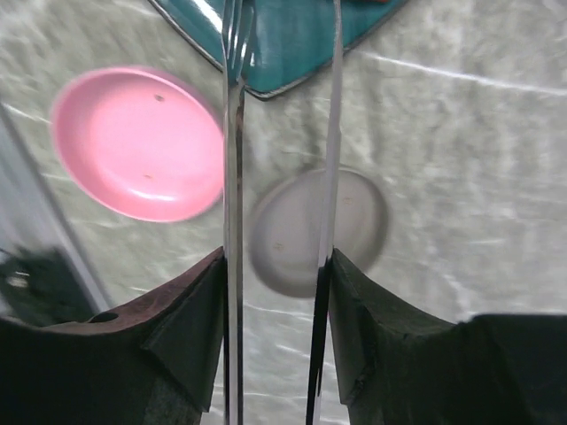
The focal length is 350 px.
In the approach direction, what's the distance between the fingertips and the teal plate at (294, 28)?
A. 13.4 cm
B. 25.0 cm
C. 7.2 cm

A. 13.4 cm

hand lined up w/ the teal plate at (294, 28) to within 2 cm?
A. No
B. Yes

A. No

